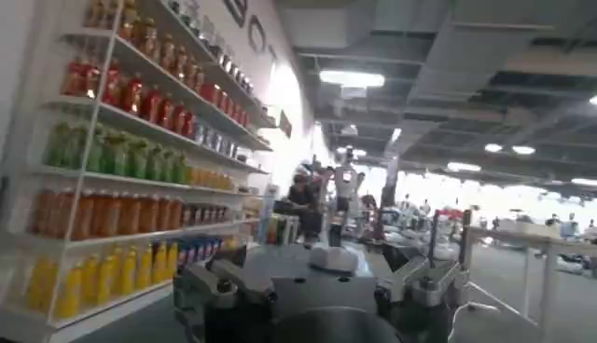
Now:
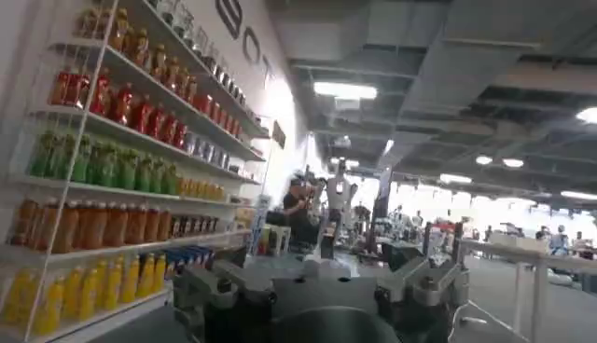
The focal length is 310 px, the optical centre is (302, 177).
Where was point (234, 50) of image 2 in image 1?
[240, 39]
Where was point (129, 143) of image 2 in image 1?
[139, 132]
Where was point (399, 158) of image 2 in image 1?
[407, 147]
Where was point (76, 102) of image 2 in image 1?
[88, 93]
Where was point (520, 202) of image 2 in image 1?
[529, 190]
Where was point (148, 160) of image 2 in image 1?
[159, 150]
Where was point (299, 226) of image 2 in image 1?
[307, 216]
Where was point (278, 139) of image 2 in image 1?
[284, 128]
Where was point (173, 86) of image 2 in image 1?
[181, 75]
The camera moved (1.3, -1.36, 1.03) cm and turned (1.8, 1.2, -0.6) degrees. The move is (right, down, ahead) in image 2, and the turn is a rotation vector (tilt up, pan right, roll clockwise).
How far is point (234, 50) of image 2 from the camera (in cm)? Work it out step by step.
Same point in image 1: (240, 39)
Lens distortion: small
With the camera's turn undone = (240, 39) rotated by (-1.8, -1.2, 0.6) degrees = (235, 49)
Disparity in x = 235 - 234 = 1 px, too small to triangulate
Estimated depth ≈ 344.0 cm
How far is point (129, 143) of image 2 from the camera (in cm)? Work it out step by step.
Same point in image 1: (139, 132)
Lens distortion: small
With the camera's turn undone = (139, 132) rotated by (-1.8, -1.2, 0.6) degrees = (132, 140)
Disparity in x = 132 - 129 = 3 px, too small to triangulate
Estimated depth ≈ 177.0 cm
